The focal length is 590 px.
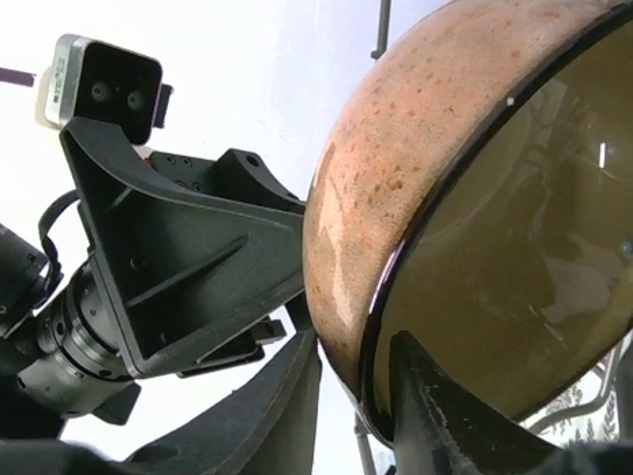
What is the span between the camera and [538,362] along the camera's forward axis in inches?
7.33

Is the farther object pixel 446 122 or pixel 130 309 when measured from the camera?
pixel 130 309

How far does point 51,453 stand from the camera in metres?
0.034

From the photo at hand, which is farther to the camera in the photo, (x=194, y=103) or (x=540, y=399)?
(x=194, y=103)

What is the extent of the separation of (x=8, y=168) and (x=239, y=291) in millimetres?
483

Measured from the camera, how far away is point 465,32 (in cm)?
11.8

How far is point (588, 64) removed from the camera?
0.538 ft

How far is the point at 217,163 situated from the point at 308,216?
6.63 inches

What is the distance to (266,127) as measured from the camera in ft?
1.919

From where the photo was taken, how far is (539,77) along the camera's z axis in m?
0.102

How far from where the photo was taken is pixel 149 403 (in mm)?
700

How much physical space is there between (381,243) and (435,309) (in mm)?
80

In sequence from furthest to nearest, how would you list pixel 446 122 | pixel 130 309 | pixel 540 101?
1. pixel 130 309
2. pixel 540 101
3. pixel 446 122

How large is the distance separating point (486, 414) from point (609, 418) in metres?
0.173

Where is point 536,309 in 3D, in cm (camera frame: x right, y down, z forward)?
(7.3, 2.4, 19.0)

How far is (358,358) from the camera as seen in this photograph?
0.393 ft

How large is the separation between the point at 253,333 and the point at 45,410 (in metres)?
0.128

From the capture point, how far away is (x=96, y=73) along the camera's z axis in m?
0.264

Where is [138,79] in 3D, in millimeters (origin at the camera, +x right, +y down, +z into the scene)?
(-81, -72, 281)

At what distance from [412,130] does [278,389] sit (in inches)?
2.13

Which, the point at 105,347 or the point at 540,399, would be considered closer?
the point at 540,399

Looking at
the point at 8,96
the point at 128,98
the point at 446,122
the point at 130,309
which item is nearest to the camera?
the point at 446,122

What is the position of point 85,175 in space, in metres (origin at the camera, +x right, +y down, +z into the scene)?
(-0.083, -0.022, 0.221)
